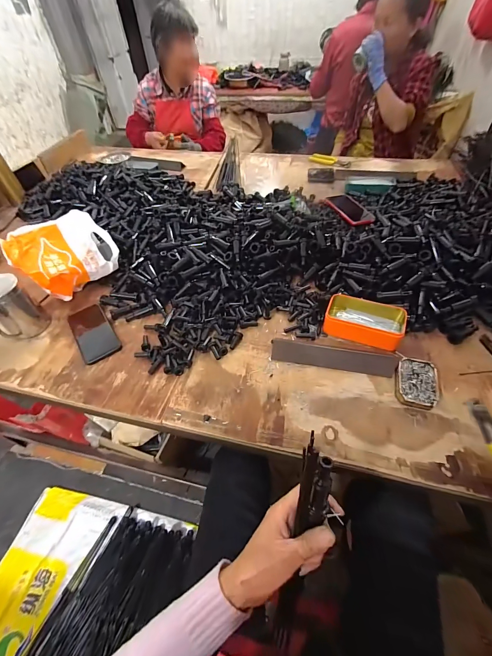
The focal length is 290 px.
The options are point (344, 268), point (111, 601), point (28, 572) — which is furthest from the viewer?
point (28, 572)

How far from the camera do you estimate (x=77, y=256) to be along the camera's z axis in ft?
2.047

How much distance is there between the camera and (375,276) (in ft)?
2.075

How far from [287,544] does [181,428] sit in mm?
246

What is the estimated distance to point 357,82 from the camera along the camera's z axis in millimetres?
1201

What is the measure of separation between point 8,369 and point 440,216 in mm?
1033

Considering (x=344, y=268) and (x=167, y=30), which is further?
(x=167, y=30)

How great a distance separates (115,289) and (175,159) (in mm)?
745

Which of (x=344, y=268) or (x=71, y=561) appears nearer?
(x=344, y=268)

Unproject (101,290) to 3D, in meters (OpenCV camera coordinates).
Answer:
(-0.359, -0.092, 0.713)

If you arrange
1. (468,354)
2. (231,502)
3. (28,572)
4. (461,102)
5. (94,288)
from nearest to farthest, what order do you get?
(231,502) < (468,354) < (94,288) < (28,572) < (461,102)

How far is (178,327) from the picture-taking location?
24.01 inches

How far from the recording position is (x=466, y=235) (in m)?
0.614

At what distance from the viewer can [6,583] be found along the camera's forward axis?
0.896 metres

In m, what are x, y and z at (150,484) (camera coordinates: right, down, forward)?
(-0.359, 0.586, 1.078)

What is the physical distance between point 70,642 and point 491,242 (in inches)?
57.82

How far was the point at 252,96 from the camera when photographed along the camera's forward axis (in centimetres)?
183.0

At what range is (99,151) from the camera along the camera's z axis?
4.105 ft

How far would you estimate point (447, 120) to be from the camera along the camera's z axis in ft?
4.707

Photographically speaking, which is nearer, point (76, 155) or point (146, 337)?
point (146, 337)

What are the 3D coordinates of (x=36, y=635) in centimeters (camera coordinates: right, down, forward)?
(-60.5, 88.9, 83.3)

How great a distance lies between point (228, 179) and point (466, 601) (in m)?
1.358

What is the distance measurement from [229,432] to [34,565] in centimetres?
99.0
